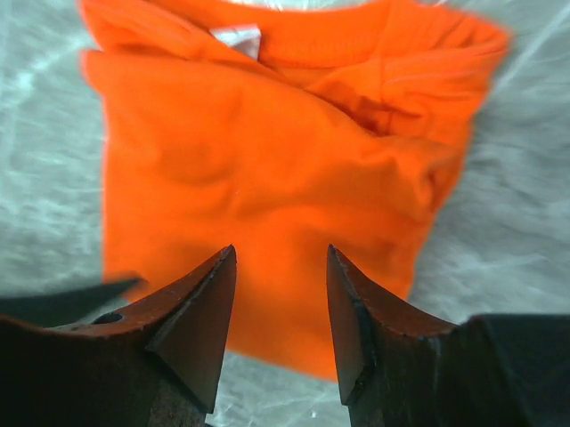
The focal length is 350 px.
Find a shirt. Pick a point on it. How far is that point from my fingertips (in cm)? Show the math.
Where the fingertips would meet: pixel (279, 255), depth ≈ 14.9 cm
Shirt: pixel (267, 151), depth ≈ 19.1 cm
Ahead = object depth − fingertip depth = 19.1 − 14.9 = 4.2 cm
Right of the fingertips ≈ -0.8 cm
Down from the fingertips ≈ -5.1 cm
Total distance = √(ahead² + right² + down²) = √(4.2² + (-0.8)² + (-5.1)²) = 6.7 cm
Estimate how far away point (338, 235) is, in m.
0.197
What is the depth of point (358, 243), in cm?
19.7
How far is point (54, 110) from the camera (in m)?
0.261
